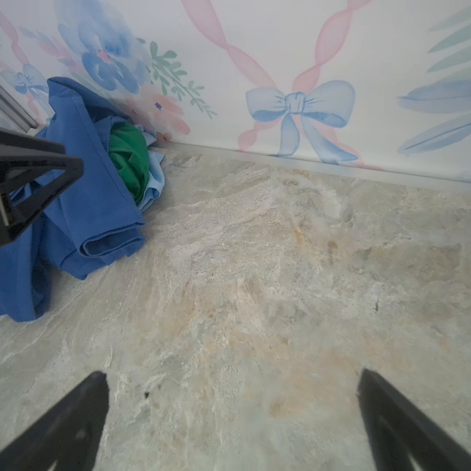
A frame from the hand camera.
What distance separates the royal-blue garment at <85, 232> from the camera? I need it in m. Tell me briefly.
Looks like 0.328 meters.
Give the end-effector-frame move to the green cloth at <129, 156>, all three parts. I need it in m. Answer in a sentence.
The fingertips need to go 0.154 meters left, 0.007 meters up and 0.345 meters forward.
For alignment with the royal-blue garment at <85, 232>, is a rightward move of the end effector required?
nope
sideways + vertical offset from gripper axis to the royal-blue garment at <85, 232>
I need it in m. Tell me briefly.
Go 0.182 meters left and 0.058 meters down.
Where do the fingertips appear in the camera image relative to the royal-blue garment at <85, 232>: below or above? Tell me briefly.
In the camera image, the fingertips are below the royal-blue garment at <85, 232>.
